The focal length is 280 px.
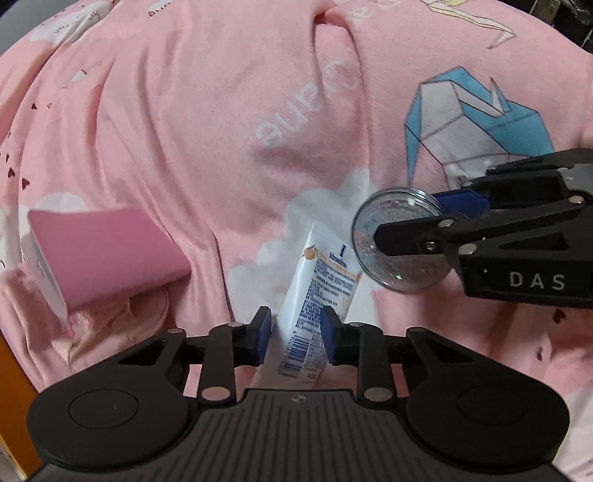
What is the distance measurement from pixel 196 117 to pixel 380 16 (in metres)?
0.14

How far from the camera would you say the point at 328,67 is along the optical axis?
0.14 m

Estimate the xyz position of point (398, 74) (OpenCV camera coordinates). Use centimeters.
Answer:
(5.9, -10.1, 13.0)

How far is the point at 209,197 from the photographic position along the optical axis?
0.18m

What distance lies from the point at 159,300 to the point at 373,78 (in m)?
0.19

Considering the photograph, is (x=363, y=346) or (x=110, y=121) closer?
(x=363, y=346)

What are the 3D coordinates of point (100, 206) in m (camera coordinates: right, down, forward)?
(-0.151, -0.031, 0.171)

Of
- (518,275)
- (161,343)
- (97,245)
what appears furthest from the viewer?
(97,245)

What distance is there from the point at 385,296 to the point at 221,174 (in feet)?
0.43

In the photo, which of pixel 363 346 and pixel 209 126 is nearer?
pixel 363 346

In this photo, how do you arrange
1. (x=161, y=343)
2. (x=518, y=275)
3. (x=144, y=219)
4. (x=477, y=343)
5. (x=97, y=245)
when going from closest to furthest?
(x=518, y=275) → (x=161, y=343) → (x=97, y=245) → (x=477, y=343) → (x=144, y=219)

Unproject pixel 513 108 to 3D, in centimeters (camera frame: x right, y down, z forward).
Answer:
(12.7, -8.2, 11.0)

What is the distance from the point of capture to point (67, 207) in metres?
0.17

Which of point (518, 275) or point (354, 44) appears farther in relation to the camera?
point (354, 44)

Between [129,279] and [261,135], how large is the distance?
0.355 feet

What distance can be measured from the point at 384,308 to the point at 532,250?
0.382 ft

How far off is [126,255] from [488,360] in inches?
6.40

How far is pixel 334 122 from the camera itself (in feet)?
0.49

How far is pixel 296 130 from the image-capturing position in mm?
150

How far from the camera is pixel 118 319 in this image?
0.12 meters

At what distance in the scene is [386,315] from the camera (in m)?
0.17

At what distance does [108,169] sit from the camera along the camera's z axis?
0.17 m

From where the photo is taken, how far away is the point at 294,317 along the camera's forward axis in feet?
0.46
